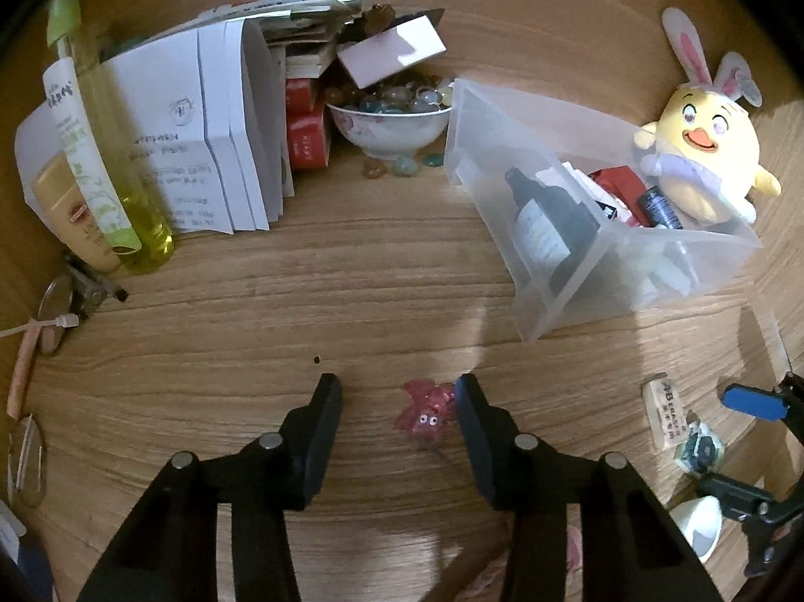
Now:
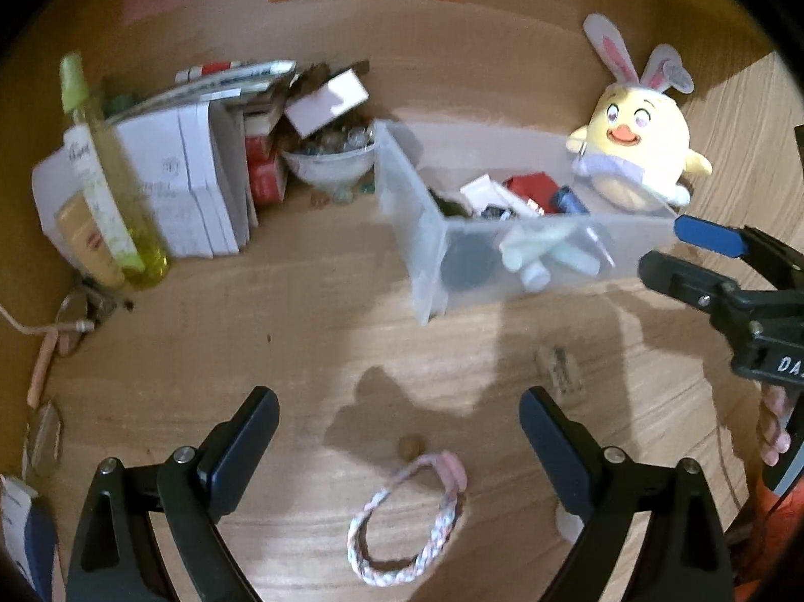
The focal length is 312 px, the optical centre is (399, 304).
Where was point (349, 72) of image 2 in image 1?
[423, 19]
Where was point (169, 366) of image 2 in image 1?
[172, 388]
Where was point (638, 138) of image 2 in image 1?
[715, 145]
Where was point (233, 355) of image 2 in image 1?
[263, 380]
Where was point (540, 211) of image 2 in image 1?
[629, 212]
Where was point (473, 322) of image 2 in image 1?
[581, 345]
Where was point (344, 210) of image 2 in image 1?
[407, 185]
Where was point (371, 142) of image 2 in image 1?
[444, 104]
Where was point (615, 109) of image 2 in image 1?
[692, 110]
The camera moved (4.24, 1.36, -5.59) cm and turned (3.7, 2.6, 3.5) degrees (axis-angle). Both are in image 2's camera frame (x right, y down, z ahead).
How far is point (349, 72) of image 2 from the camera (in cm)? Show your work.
In image 1: (423, 19)
Lens distortion: too large to triangulate
Depth ≈ 21.8 cm
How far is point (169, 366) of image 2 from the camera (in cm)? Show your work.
In image 1: (172, 388)
Lens distortion: too large to triangulate
Depth ≈ 16.7 cm
